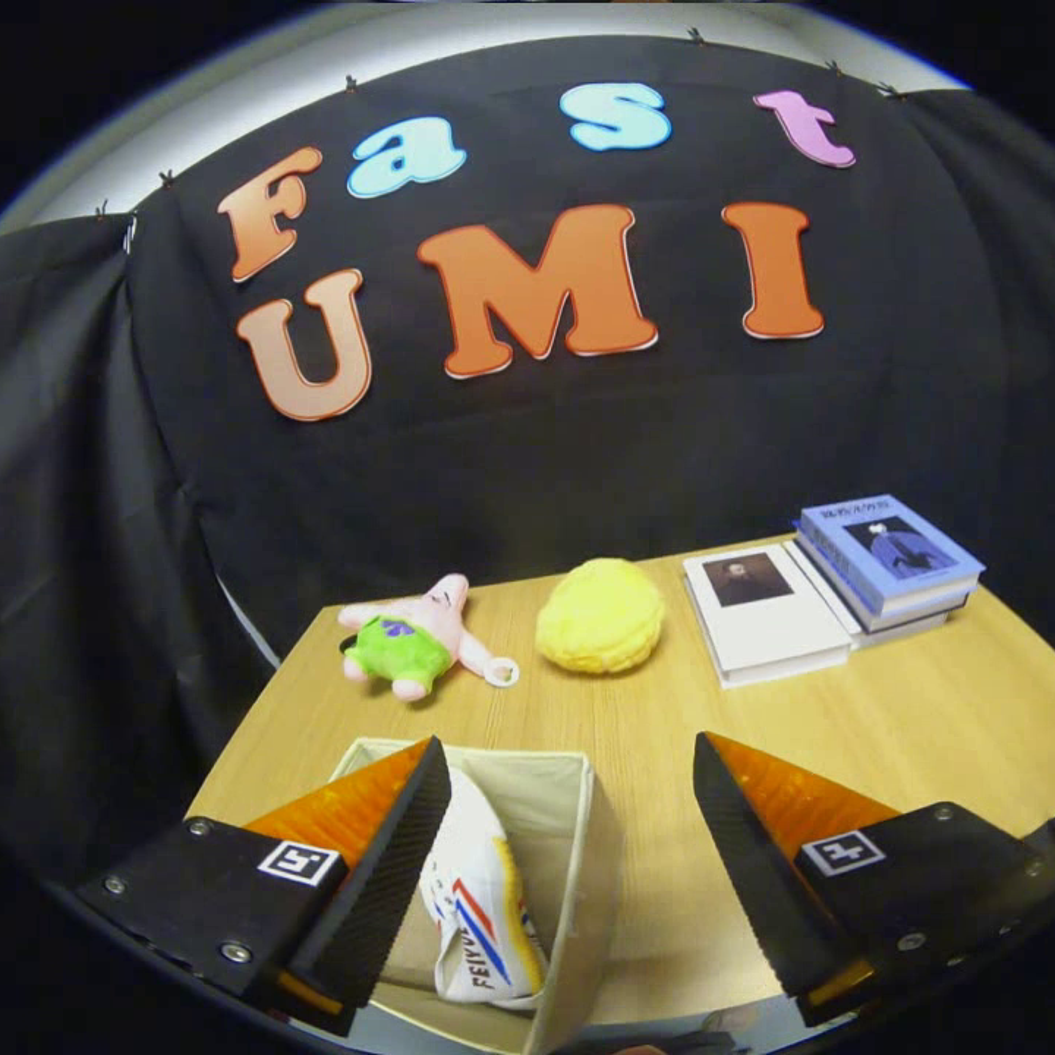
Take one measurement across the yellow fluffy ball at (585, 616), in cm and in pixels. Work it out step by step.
Physical span ≈ 14.4 cm
Endpoints: (538, 616), (663, 616)
Apparent span = 663 - 538 = 125 px
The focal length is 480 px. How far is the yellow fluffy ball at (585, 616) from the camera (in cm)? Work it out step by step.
Distance = focal length × physical span / apparent span = 480 × 14.4 / 125 = 55.3 cm
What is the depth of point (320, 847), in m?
0.075
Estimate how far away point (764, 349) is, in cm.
69.2
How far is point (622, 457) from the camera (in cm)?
80.0
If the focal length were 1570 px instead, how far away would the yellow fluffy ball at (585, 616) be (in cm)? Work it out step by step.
Distance = focal length × physical span / apparent span = 1570 × 14.4 / 125 = 180.9 cm
